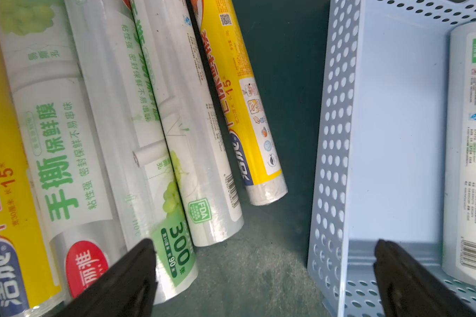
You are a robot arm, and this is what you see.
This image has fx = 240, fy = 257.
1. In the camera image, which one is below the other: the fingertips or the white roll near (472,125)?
the fingertips
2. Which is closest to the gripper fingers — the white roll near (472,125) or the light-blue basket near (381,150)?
light-blue basket
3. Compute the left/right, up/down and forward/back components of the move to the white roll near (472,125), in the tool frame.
right: 24.5 cm, then down: 4.2 cm, then forward: 19.0 cm
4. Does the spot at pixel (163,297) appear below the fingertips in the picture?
yes
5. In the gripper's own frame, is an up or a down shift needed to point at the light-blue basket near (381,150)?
down
